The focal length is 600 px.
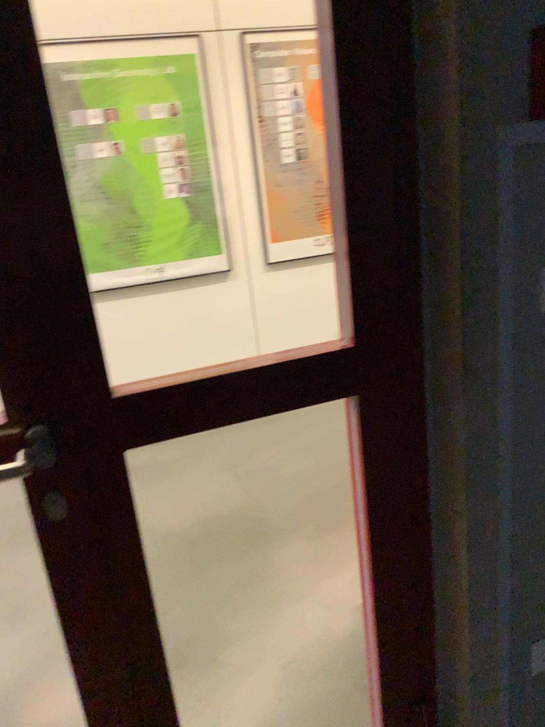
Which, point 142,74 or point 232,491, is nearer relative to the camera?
point 232,491

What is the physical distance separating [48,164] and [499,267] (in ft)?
2.32

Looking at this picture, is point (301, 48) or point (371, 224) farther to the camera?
point (301, 48)

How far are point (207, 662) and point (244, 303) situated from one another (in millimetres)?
2316

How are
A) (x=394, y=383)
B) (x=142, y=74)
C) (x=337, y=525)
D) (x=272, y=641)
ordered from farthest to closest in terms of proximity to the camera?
(x=142, y=74) → (x=337, y=525) → (x=272, y=641) → (x=394, y=383)

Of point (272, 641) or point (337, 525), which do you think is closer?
point (272, 641)

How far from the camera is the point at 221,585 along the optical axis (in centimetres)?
219

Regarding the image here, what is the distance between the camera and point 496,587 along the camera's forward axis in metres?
1.19

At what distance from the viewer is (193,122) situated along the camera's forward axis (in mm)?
3416

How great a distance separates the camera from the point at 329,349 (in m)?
1.03

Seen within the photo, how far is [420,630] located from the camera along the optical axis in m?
1.23

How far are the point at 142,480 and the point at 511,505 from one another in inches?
86.1

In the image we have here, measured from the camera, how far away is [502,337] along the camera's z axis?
40.4 inches

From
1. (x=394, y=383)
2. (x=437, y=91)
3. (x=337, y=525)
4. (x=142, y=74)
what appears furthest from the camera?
(x=142, y=74)

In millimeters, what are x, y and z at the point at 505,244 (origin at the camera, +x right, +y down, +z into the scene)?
(382, -181, 983)

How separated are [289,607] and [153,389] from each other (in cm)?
136

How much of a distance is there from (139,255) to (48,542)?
106 inches

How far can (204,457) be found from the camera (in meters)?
3.17

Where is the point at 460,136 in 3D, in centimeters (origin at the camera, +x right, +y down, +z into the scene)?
(29, -34, 92)

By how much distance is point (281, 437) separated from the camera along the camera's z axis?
335 centimetres

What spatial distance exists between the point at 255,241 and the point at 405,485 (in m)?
2.76

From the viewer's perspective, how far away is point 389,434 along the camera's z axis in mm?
1095

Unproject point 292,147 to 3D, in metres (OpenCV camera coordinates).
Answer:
(0.13, -1.25, 3.63)
